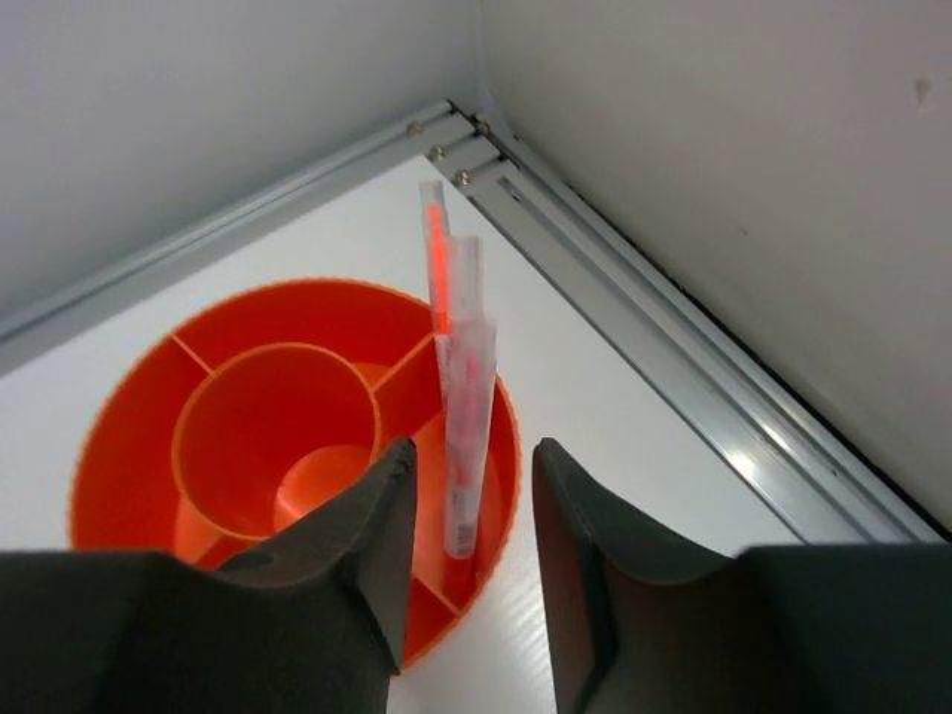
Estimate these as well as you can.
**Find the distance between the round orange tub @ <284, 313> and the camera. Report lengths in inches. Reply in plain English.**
From the lens, the round orange tub @ <284, 313> is about 9.1 in away.

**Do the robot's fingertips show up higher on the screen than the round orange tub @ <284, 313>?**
No.

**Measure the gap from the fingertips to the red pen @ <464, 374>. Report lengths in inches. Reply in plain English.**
The red pen @ <464, 374> lies roughly 2.0 in from the fingertips.

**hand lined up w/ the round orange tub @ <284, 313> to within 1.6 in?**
no

